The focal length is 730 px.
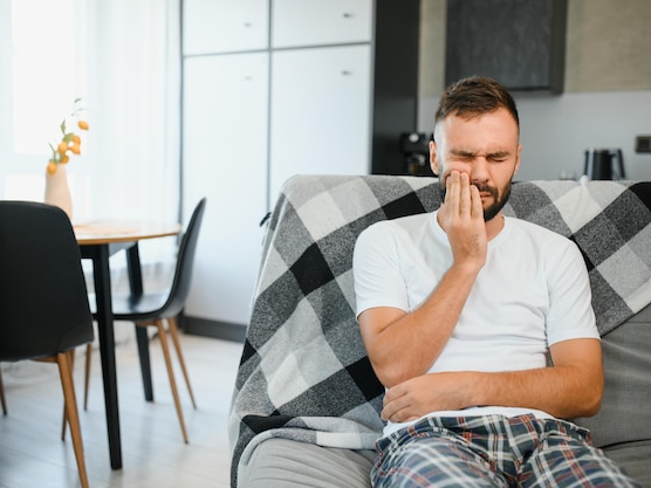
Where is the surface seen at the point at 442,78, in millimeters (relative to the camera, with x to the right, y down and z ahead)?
(654, -926, 4104)

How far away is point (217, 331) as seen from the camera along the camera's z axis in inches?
166

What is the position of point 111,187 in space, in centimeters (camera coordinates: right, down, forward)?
(-113, -30, 387)

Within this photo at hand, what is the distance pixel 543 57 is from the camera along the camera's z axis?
3571 millimetres

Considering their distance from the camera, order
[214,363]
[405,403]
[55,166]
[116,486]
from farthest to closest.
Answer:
[214,363] > [55,166] > [116,486] > [405,403]

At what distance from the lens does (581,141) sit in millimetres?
3814

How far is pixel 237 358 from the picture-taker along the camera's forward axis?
150 inches

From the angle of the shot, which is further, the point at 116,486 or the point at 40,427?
the point at 40,427

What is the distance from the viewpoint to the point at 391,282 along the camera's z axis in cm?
152

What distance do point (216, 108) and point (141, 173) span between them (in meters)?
0.56

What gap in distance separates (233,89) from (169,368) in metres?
1.86

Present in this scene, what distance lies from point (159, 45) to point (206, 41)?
0.26m

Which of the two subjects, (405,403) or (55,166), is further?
(55,166)

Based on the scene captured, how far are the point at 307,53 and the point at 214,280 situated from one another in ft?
4.52

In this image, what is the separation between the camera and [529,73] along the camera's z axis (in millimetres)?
3608

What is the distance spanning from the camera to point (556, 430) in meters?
1.37

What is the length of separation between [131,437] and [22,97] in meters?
1.66

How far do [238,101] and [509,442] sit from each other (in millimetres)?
3063

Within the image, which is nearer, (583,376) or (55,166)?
(583,376)

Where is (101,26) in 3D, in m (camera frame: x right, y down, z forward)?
(-1.15, -1.11, 3.74)

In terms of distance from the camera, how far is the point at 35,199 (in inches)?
136

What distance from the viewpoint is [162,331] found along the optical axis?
283 cm

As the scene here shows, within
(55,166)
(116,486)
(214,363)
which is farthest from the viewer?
(214,363)
